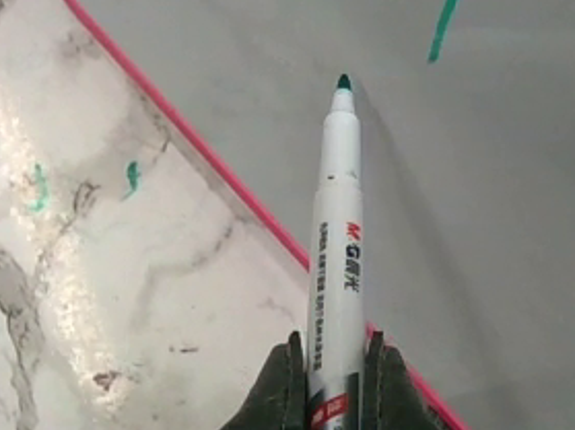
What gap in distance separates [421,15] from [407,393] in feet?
0.30

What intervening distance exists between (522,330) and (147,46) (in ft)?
0.53

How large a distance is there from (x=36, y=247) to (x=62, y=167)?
0.03m

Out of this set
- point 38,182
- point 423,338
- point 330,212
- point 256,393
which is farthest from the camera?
point 38,182

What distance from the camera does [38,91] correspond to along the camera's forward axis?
328mm

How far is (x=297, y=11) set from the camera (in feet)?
0.68

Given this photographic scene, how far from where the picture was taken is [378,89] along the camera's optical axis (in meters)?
0.20

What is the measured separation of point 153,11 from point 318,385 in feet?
0.59

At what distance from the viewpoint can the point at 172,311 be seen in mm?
300

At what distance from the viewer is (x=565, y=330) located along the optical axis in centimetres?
18.8

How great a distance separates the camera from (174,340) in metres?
0.30

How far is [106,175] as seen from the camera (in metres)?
0.32

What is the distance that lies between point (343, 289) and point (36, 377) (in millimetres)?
193

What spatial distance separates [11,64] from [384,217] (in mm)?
181

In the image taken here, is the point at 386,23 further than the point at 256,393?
Yes

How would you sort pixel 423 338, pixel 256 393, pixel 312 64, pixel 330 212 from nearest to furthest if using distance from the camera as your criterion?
pixel 256 393
pixel 330 212
pixel 312 64
pixel 423 338

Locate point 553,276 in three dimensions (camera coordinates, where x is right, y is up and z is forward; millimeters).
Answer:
(61, -14, 181)

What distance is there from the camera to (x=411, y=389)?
115 millimetres

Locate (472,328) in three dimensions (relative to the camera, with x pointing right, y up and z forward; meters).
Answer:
(0.052, -0.032, 0.220)

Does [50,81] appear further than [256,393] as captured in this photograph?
Yes

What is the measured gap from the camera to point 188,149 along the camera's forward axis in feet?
1.03

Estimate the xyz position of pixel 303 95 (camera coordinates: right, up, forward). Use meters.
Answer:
(0.005, 0.033, 0.225)

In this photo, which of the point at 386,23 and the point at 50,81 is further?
the point at 50,81
